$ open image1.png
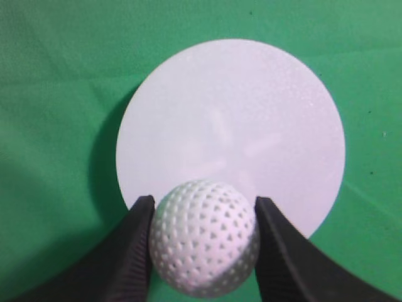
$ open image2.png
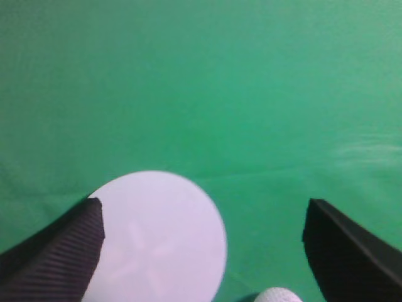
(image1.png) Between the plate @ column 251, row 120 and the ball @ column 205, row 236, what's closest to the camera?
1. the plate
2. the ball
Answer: 2.
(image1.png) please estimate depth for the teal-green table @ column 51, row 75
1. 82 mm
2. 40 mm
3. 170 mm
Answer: 3.
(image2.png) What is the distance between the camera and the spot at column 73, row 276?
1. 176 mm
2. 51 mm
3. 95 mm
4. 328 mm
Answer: 3.
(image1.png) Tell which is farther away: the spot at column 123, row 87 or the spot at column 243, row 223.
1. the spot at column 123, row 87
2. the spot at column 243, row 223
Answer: 1.
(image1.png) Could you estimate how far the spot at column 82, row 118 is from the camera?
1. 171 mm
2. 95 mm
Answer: 1.
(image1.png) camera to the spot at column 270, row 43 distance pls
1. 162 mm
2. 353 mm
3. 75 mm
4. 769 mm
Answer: 1.
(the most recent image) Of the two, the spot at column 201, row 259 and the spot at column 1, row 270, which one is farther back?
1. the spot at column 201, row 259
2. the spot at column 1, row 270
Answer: 1.
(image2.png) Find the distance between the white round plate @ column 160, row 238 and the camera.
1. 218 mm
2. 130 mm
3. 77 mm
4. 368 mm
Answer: 1.
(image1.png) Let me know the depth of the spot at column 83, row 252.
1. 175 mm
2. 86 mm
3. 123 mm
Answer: 1.
